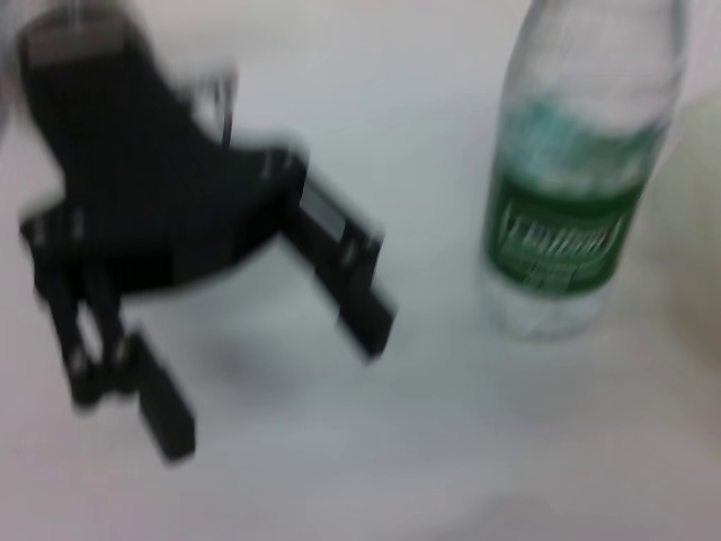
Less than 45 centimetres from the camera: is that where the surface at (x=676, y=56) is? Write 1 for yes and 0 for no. 1
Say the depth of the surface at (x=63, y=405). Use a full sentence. Measured from the camera, the surface at (x=63, y=405) is 30.6 centimetres away.
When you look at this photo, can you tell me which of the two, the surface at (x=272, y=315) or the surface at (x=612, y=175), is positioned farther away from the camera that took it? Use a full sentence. Comparing the surface at (x=612, y=175) and the surface at (x=272, y=315), the more distant object is the surface at (x=272, y=315).
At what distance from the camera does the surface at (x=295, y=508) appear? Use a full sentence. From the look of it, the surface at (x=295, y=508) is 26.7 centimetres from the camera.
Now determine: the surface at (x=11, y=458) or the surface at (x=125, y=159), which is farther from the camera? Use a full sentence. Between the surface at (x=11, y=458) and the surface at (x=125, y=159), the more distant from the lens is the surface at (x=11, y=458).
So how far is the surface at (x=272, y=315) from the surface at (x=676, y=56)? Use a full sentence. The real-world distance between the surface at (x=272, y=315) and the surface at (x=676, y=56) is approximately 20.8 centimetres.
